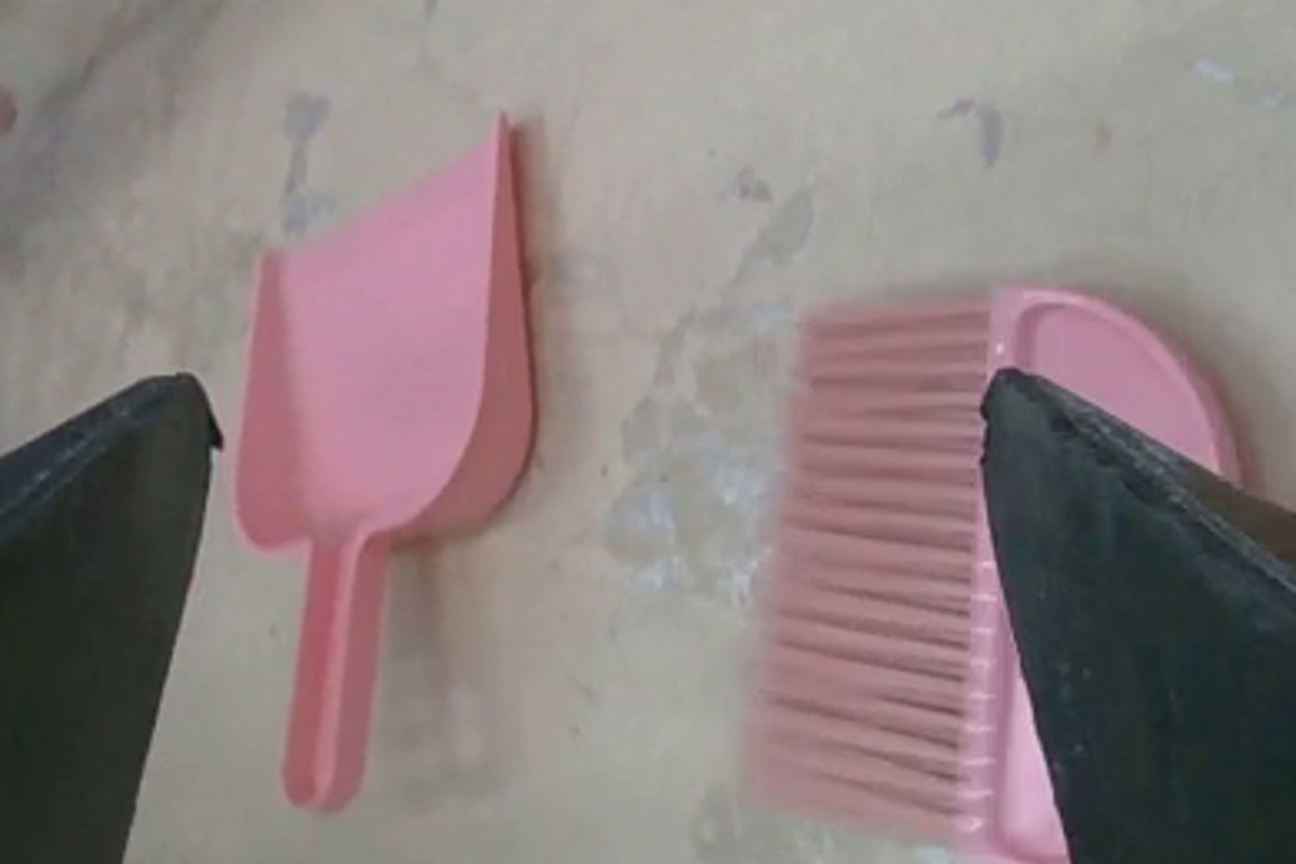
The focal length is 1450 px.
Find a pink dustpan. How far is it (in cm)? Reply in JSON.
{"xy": [390, 333], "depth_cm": 49.8}
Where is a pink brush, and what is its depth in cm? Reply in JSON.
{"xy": [888, 716], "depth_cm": 33.4}
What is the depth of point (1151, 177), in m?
0.310
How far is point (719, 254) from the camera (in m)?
0.394
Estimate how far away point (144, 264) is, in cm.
63.6
